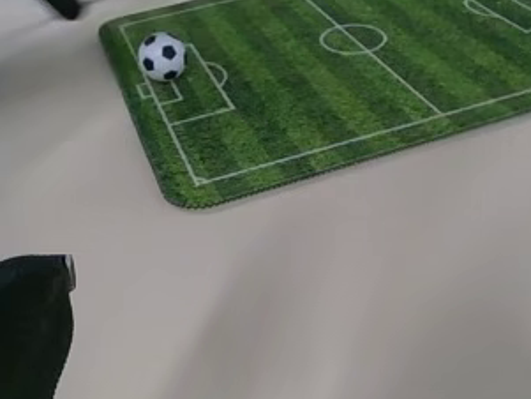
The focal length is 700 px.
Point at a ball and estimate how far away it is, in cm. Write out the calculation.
Pixel: (161, 50)
Opposite edges: (162, 32), (162, 80)
Apparent span = 80 - 32 = 48 px
Physical span ≈ 2.2 cm
Depth = focal length · physical span / apparent span = 700 · 2.2 / 48 = 32.1 cm
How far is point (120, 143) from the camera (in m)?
0.29
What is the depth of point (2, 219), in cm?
25.7
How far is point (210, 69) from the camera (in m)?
0.33
